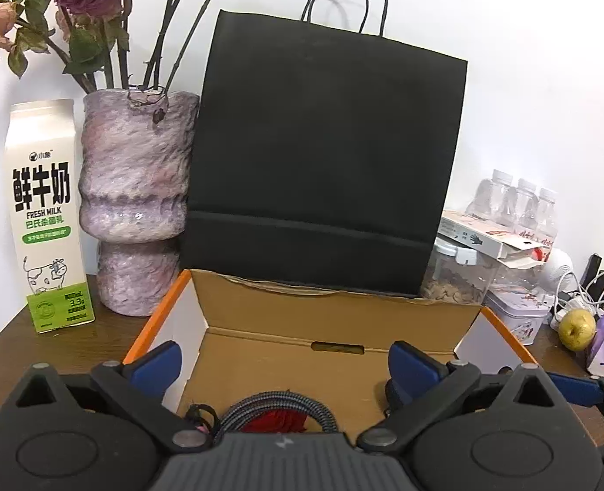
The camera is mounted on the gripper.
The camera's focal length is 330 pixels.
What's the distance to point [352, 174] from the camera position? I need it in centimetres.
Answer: It's 29.6 centimetres away.
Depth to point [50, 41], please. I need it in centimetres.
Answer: Close to 18.5 centimetres.
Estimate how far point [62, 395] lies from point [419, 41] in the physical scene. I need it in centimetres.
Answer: About 48.4 centimetres.
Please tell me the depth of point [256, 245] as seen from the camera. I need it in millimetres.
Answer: About 307 millimetres from the camera.
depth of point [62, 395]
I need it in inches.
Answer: Close to 2.4 inches.
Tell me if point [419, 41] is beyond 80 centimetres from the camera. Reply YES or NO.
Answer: NO
